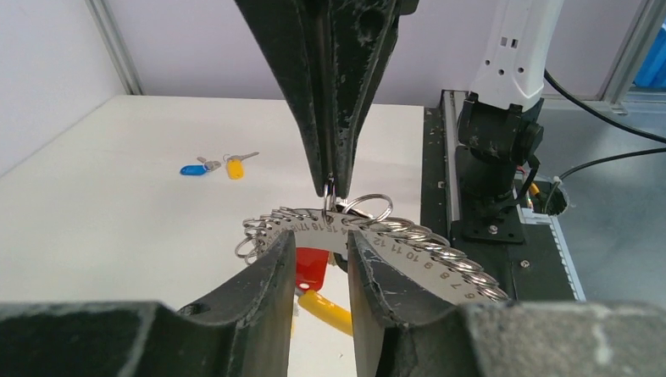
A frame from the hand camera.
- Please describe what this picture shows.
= A black gripper reaches down to a metal ring on a coiled, spiral-edged object above a white table, with colourful key tags lying on the table and a robot arm's base at the right.
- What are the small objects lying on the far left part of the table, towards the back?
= Keys with blue and yellow tags
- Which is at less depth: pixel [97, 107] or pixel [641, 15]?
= pixel [641, 15]
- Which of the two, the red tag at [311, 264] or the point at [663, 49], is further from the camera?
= point at [663, 49]
